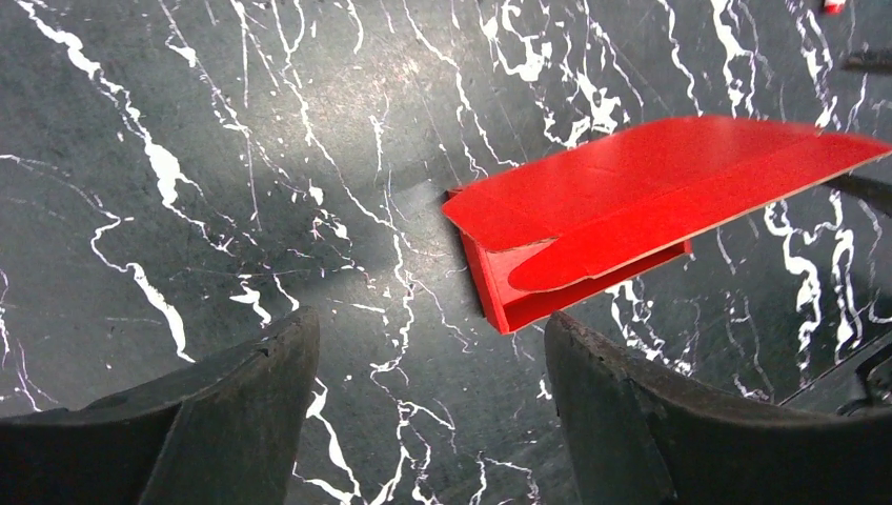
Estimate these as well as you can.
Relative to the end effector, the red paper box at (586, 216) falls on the right.
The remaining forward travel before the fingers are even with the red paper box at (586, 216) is 33mm.
